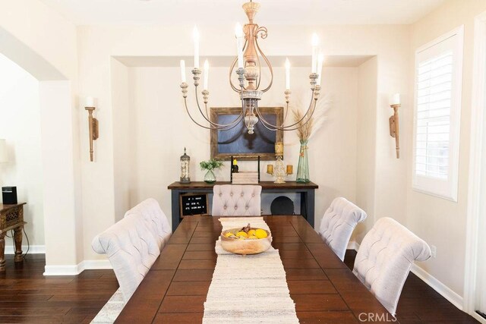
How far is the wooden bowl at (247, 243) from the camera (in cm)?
181.6
